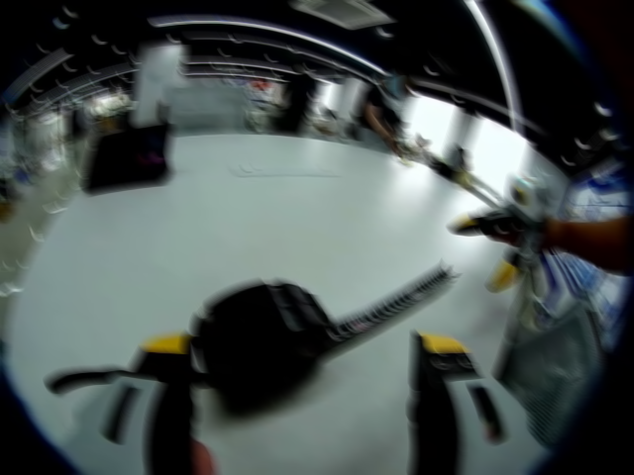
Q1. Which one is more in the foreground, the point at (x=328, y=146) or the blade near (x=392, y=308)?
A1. blade near (x=392, y=308)

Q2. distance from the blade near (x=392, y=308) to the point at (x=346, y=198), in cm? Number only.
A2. 30.1

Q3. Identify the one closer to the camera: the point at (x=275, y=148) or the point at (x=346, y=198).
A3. point at (x=346, y=198)

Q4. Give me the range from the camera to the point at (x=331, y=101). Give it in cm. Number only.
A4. 547.3

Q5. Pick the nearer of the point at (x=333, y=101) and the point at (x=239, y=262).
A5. point at (x=239, y=262)

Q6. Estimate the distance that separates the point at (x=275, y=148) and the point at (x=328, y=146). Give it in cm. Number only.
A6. 35.8

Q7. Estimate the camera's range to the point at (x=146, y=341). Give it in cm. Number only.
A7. 12.5

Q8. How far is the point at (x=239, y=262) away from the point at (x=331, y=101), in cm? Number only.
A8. 682.6

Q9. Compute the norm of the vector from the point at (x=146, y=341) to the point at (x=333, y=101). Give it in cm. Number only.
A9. 688.0

